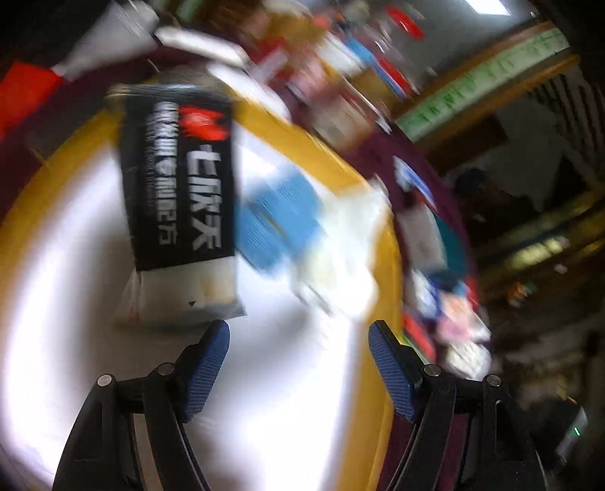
Operator: Report the depth value at the yellow-rimmed tray at (313, 150).
Robot: About 7.1in from the camera.
Operator: Which has the larger distance to the camera, the point at (470, 349) or the point at (283, 136)?
Robot: The point at (470, 349) is more distant.
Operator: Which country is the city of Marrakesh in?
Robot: Marrakesh is in Morocco.
Operator: The point at (426, 353) and the point at (280, 223): which one is nearer to the camera?
Robot: The point at (280, 223) is closer to the camera.
Operator: What's the distance to the point at (249, 82) from the camera position?
Robot: Around 8.4in.
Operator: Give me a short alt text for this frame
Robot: Gripper above tray of small packets
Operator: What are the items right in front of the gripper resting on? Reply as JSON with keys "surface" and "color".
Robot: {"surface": "tray", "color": "white with a yellow rim"}
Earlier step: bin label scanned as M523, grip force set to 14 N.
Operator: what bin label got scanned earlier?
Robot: The scanned bin label was M523.
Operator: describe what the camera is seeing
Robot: A black two-finger gripper is over a white tray with a yellow rim that holds a black and white packet with Chinese text plus blurry blue and white items, with more clutter behind it.
